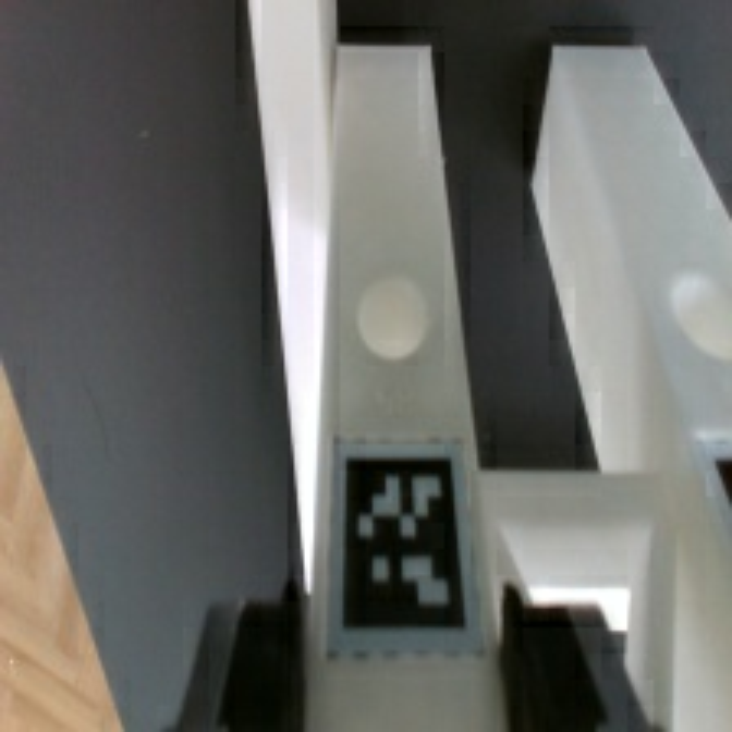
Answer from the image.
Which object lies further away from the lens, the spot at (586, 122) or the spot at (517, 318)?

My answer is the spot at (517, 318).

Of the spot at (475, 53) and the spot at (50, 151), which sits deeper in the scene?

The spot at (50, 151), I'd say.

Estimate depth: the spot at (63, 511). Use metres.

That's 0.283 meters.

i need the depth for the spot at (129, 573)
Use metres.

The spot at (129, 573) sits about 0.296 meters away.

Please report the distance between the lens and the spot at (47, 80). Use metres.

Estimated at 0.198 meters.

